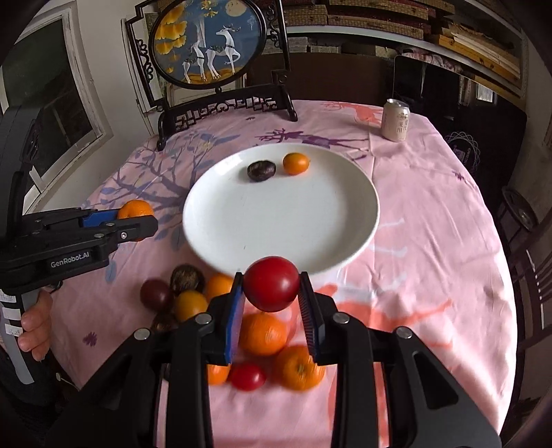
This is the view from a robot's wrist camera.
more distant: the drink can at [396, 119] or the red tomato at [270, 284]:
the drink can
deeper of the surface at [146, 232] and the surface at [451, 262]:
the surface at [451, 262]
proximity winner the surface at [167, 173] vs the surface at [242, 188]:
the surface at [242, 188]
